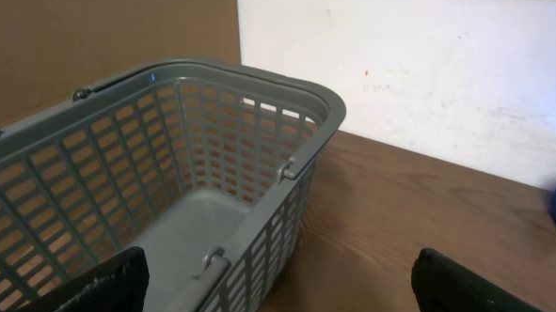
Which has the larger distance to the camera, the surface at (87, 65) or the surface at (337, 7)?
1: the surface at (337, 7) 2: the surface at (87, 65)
1: the surface at (337, 7)
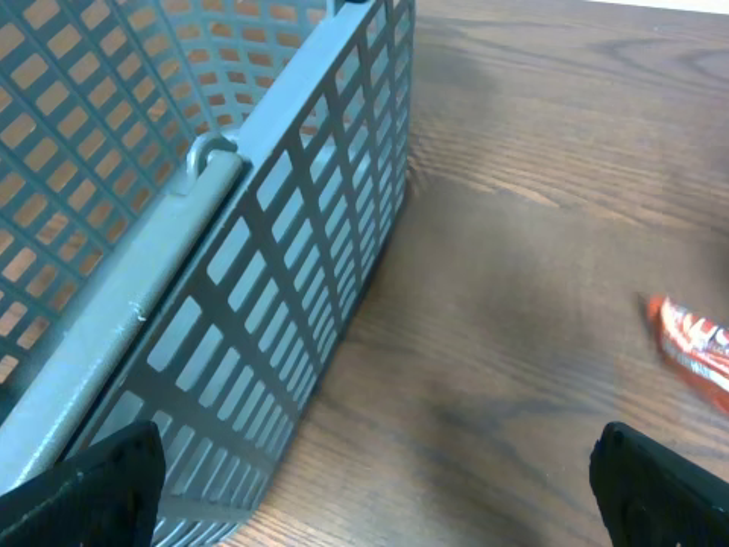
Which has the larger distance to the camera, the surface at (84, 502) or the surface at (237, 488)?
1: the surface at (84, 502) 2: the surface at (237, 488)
2: the surface at (237, 488)
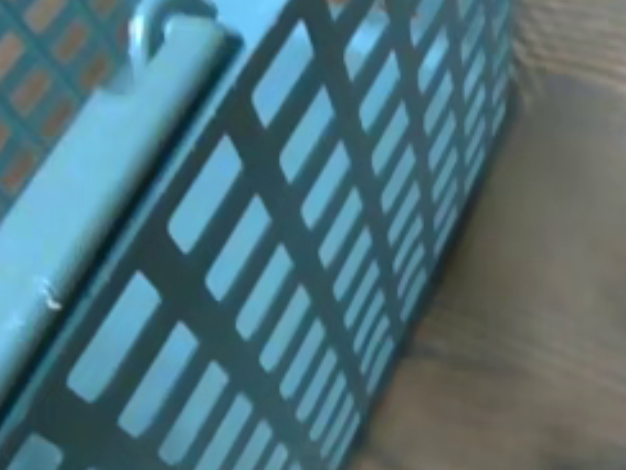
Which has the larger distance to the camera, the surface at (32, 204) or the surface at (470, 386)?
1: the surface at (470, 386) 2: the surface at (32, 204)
1: the surface at (470, 386)
